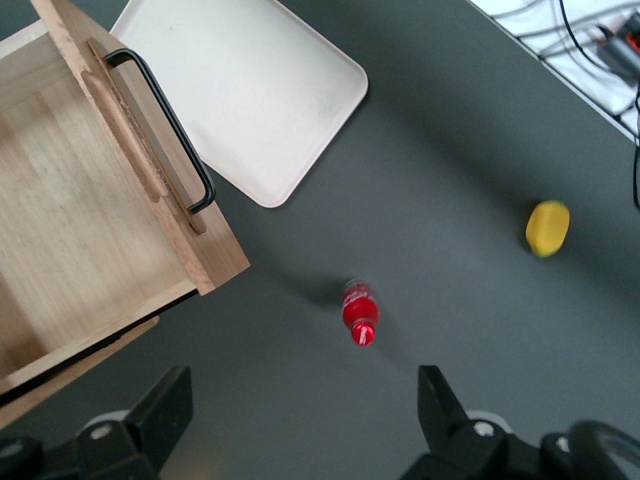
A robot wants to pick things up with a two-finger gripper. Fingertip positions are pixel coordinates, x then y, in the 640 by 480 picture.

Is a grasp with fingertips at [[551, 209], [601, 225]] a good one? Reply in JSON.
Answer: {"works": false, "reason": "finger_hits_object"}

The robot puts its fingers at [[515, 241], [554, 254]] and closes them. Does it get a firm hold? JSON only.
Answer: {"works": true}

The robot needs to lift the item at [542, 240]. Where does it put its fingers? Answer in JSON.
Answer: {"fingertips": [[522, 201], [573, 216]]}

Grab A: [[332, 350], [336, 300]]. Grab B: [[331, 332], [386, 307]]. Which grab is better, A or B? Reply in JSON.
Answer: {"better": "B", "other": "misses"}

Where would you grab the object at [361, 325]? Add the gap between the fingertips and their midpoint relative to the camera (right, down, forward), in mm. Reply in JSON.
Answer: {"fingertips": [[338, 319], [384, 330]], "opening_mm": 60, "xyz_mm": [47, 109, 494]}

